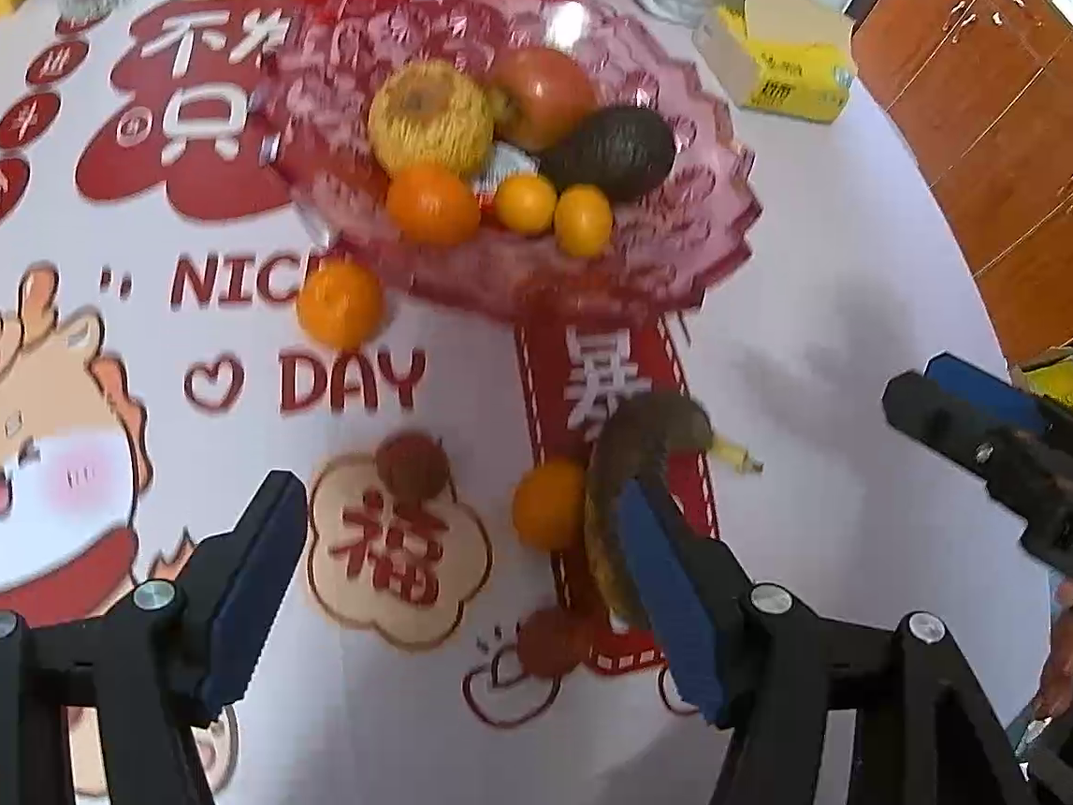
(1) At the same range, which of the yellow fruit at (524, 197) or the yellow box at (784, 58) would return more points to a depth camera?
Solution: the yellow box
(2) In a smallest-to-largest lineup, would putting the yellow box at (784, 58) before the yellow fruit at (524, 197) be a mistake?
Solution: yes
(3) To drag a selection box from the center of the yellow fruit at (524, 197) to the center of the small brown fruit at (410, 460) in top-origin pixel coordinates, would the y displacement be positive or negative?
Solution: positive
